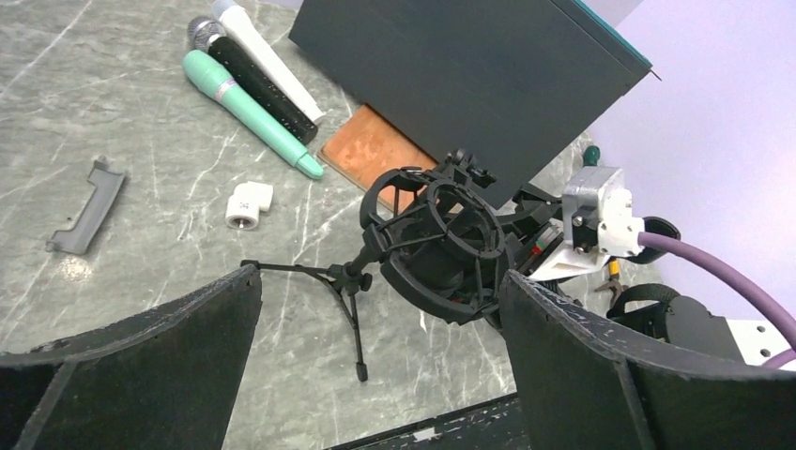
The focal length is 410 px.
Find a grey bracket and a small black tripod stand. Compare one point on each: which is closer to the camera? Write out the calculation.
Grey bracket: at (88, 207), depth: about 42.8 cm
Small black tripod stand: at (351, 311), depth: about 50.8 cm
Compare the depths: 42.8 < 50.8
Closer: grey bracket
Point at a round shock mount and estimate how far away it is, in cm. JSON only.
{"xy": [436, 244], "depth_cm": 20.4}
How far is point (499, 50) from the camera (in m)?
0.55
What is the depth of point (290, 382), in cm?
44.2
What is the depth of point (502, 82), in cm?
56.9
